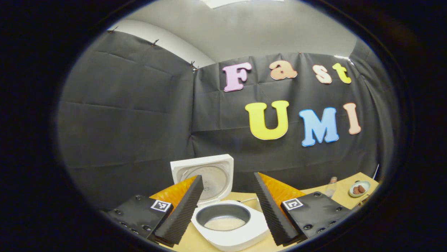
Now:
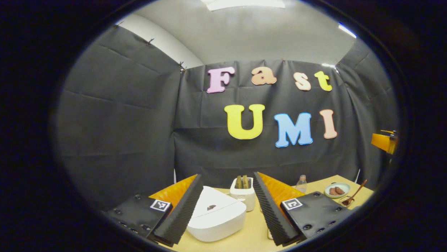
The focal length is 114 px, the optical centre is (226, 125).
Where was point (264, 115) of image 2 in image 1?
[288, 112]
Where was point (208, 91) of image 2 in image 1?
[225, 90]
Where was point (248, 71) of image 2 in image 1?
[266, 66]
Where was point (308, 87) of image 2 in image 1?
[329, 80]
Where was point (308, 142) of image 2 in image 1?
[335, 139]
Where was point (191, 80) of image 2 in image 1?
[206, 80]
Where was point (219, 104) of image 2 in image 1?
[238, 103]
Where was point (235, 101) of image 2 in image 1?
[256, 98]
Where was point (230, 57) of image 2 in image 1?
[243, 53]
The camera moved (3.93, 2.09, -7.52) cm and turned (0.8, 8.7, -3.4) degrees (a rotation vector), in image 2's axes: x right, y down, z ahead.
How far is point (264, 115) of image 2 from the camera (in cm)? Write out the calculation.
Same point in image 1: (288, 112)
Lens distortion: too large to triangulate
Depth ~ 91.2 cm
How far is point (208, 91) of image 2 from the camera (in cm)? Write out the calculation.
Same point in image 1: (225, 90)
Lens distortion: too large to triangulate
Depth ~ 109.5 cm
